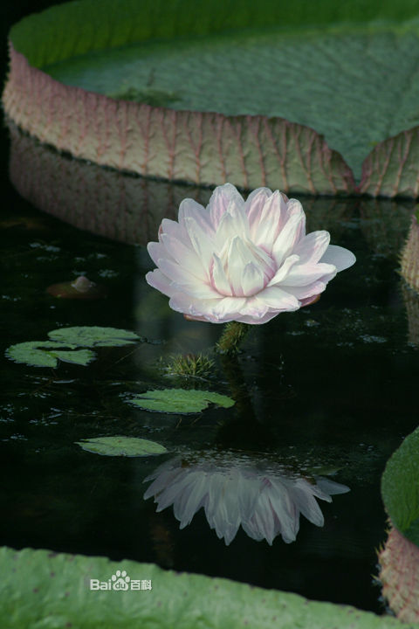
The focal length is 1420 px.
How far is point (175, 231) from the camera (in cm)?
171.8
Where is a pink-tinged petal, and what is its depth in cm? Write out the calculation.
Location: (289, 235)
Endpoints: (277, 265), (301, 207)
Apparent span = sqrt((301 - 277)**2 + (265 - 207)**2) = 63 px
True span ~ 7.5 cm
Depth = focal length * true span / apparent span = 1420 * 7.5 / 63 = 169.0 cm
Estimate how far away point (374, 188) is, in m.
2.565
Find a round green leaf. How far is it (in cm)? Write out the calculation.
Location: (180, 400)
Endpoints: (128, 400), (233, 400)
Apparent span = 233 - 128 = 105 px
True span ~ 12.8 cm
Depth = focal length * true span / apparent span = 1420 * 12.8 / 105 = 173.1 cm
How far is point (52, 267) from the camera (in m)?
2.174
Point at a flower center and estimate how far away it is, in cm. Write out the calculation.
Location: (241, 268)
Endpoints: (211, 277), (273, 260)
Apparent span = sqrt((273 - 211)**2 + (277 - 260)**2) = 64 px
True span ~ 7.5 cm
Depth = focal length * true span / apparent span = 1420 * 7.5 / 64 = 166.4 cm
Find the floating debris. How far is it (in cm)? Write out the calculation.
Location: (78, 289)
Endpoints: (46, 289), (106, 290)
Apparent span = sqrt((106 - 46)**2 + (290 - 289)**2) = 60 px
True span ~ 8.8 cm
Depth = focal length * true span / apparent span = 1420 * 8.8 / 60 = 208.3 cm
